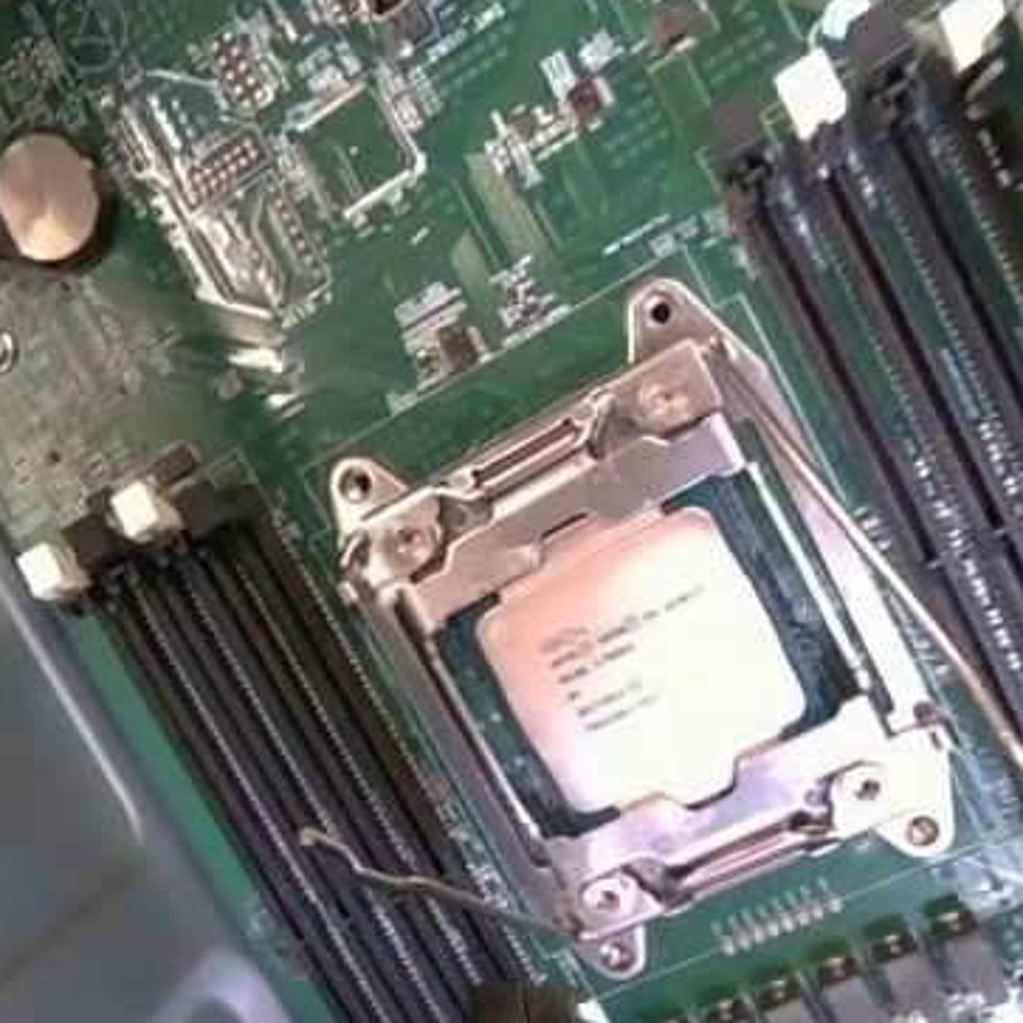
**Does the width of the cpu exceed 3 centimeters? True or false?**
True

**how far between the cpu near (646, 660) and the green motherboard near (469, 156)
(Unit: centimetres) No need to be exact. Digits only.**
8

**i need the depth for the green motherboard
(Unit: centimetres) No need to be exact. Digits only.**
17

